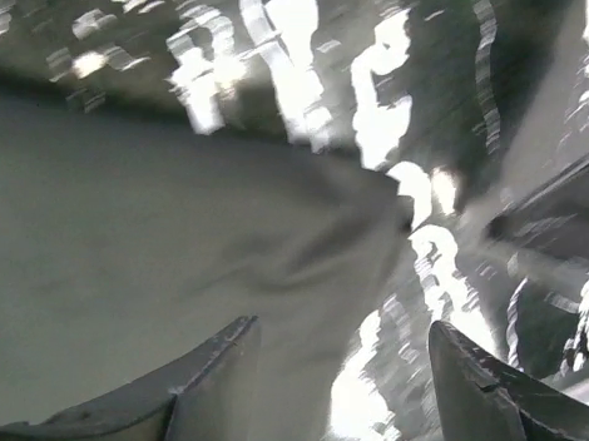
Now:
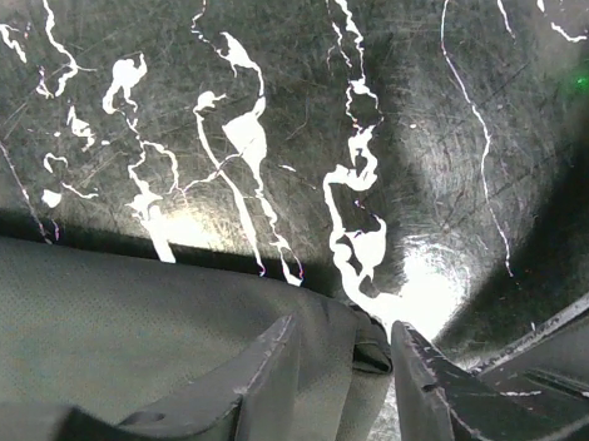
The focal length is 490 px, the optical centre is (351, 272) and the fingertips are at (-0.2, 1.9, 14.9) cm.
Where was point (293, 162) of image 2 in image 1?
[336, 38]
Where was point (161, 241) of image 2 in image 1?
[201, 114]
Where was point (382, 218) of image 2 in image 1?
[409, 94]
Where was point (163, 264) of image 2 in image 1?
[210, 139]
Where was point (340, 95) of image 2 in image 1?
out of view
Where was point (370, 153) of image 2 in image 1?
[404, 34]
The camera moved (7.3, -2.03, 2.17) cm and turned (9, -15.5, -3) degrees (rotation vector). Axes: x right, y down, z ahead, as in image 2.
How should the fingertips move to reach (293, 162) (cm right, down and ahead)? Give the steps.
Match in image 1: (336, 38)
Lens distortion: small
Without the rotation = (336, 38) rotated by (-9, 15.5, 3) degrees = (478, 124)
Parallax in x = 478 − 293 = 185 px
Pixels from centre = 478 − 351 = 127 px
Depth = (focal length × move right − pixels from centre × move ahead) ÷ parallax = (490 × 7.3 − 127 × 2.17) ÷ 185 = (3577 − 275.59) ÷ 185 = 3301.41 ÷ 185 = 17.8 cm
Right of the camera = (x − centre x) × depth ÷ focal length = (293 − 351) × 17.8 ÷ 490 = -2.1 cm
Down from the camera = (y − centre y) × depth ÷ focal length = (162 − 272) × 17.8 ÷ 490 = -4.0 cm
Offset = (right, down, depth) − fingertips = (-2.1, -4.0, 17.8) − (-0.2, 1.9, 14.9) = (-1.9, -5.9, 2.9) cm
Would the fingertips close on that exact spot? no
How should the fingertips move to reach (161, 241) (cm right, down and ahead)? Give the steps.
Match in image 1: (201, 114)
Lens distortion: small
Without the rotation = (201, 114) rotated by (-9, 15.5, 3) degrees = (347, 197)
Parallax in x = 347 − 161 = 186 px
Pixels from centre = 347 − 351 = -4 px
Depth = (focal length × move right − pixels from centre × move ahead) ÷ parallax = (490 × 7.3 − (-4) × 2.17) ÷ 186 = (3577 − (-8.68)) ÷ 186 = 3585.68 ÷ 186 = 19.3 cm
Right of the camera = (x − centre x) × depth ÷ focal length = (161 − 351) × 19.3 ÷ 490 = -7.5 cm
Down from the camera = (y − centre y) × depth ÷ focal length = (241 − 272) × 19.3 ÷ 490 = -1.2 cm
Offset = (right, down, depth) − fingertips = (-7.5, -1.2, 19.3) − (-0.2, 1.9, 14.9) = (-7.3, -3.1, 4.4) cm
Would the fingertips close on that exact spot? no
